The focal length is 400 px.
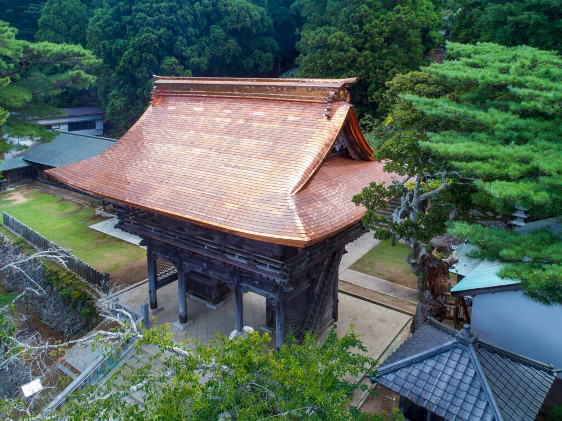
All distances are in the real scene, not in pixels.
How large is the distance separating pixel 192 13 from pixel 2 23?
19.1m

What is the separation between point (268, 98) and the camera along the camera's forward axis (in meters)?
12.5

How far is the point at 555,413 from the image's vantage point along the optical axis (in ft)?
26.9

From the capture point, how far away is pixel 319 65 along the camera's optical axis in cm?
2947

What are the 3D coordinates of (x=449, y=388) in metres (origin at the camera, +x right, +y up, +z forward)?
(3.06, -3.23, 7.24)

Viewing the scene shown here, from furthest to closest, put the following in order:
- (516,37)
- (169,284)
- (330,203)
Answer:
1. (516,37)
2. (169,284)
3. (330,203)

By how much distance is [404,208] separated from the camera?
10.9 m

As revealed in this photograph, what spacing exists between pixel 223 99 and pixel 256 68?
30.8m

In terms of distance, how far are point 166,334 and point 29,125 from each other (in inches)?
947

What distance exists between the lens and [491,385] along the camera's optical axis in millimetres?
7258

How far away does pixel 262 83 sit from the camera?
12.5 meters

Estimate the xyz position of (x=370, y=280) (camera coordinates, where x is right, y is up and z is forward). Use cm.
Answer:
(390, -307, 1739)

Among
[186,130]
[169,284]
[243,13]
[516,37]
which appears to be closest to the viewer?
[186,130]

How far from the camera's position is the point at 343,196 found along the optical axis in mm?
10961

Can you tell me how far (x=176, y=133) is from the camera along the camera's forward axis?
13.0m

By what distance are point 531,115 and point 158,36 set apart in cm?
3357

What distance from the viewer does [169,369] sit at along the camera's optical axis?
1241 centimetres

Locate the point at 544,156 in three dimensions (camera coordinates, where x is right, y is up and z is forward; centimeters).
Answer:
(486, 100, 735)

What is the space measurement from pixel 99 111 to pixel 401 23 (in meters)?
32.8

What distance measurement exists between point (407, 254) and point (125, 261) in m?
13.7

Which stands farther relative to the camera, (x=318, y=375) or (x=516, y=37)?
(x=516, y=37)

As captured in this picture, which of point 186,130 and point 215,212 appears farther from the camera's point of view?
point 186,130

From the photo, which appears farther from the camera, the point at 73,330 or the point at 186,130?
the point at 73,330
